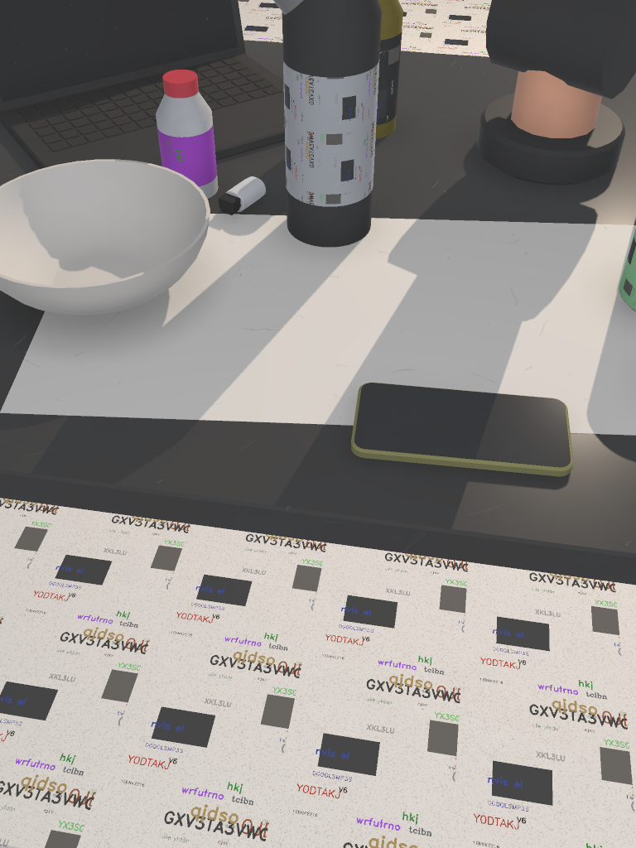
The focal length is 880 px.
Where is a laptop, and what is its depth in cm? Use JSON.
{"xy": [115, 71], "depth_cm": 98.3}
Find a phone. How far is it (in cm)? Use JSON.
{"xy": [462, 429], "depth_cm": 59.9}
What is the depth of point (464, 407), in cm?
61.4
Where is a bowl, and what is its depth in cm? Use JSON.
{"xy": [98, 235], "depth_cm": 76.9}
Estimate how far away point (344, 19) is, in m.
0.643
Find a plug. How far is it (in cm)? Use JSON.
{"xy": [242, 195], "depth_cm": 80.4}
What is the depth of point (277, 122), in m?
0.921
